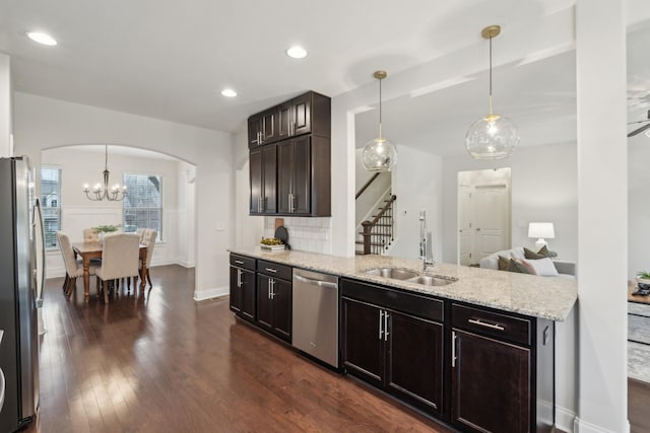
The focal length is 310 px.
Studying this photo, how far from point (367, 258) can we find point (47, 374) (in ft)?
10.3

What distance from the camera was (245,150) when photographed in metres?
5.11

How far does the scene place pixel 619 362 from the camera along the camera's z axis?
6.04ft

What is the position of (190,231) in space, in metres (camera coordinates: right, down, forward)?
(-3.45, 0.39, 8.03)

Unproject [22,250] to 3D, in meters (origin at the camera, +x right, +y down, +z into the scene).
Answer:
(-1.96, 0.22, 2.04)

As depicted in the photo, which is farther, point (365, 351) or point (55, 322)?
point (55, 322)

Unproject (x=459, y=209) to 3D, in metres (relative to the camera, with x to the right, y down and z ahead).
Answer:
(3.28, -0.17, 7.65)

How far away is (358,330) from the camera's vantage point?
8.57ft

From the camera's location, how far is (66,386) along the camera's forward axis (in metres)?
2.54

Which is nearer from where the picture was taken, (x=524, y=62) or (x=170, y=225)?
(x=524, y=62)

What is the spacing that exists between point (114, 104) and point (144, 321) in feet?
9.23

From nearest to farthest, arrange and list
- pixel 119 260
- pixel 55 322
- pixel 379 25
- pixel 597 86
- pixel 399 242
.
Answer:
pixel 597 86, pixel 379 25, pixel 55 322, pixel 119 260, pixel 399 242

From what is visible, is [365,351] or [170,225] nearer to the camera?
[365,351]

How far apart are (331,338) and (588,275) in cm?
193

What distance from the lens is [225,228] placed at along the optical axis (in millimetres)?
5379

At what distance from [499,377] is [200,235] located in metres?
4.50

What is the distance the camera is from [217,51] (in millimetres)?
2676

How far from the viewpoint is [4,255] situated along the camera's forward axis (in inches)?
78.4

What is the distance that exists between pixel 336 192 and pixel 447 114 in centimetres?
210

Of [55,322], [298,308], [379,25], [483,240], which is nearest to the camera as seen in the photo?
[379,25]

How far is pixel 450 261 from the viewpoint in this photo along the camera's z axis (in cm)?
770

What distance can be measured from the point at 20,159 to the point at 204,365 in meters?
2.14

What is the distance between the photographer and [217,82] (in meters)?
3.34
